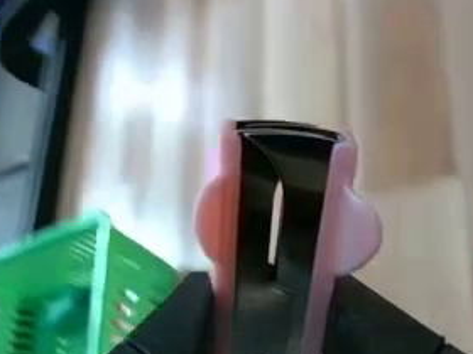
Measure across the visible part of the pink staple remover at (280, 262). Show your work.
Real span ≈ 2.7 cm
Endpoints: (213, 262), (364, 262)
Span in pixels = 364 − 213 = 151 px
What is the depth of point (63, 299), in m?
0.329
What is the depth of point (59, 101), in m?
0.429
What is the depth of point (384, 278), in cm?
20.9
